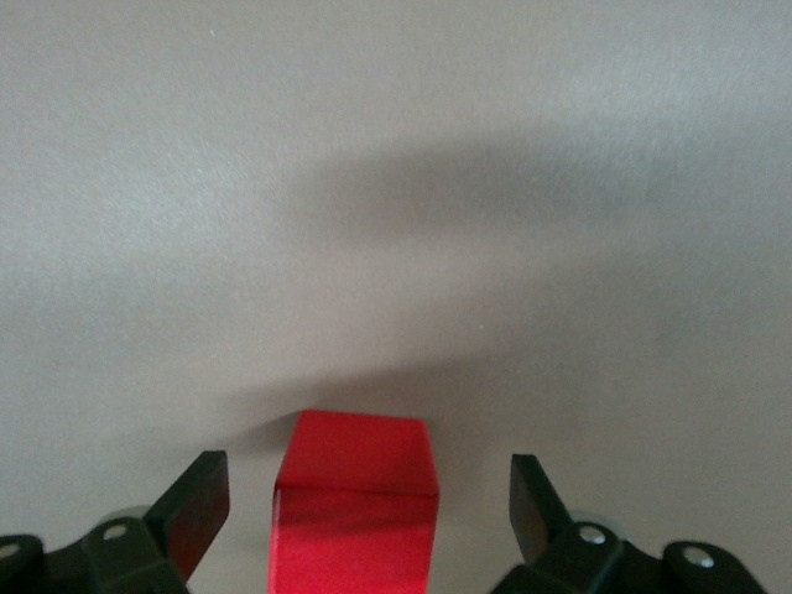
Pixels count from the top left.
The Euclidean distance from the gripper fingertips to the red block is 0.02m.
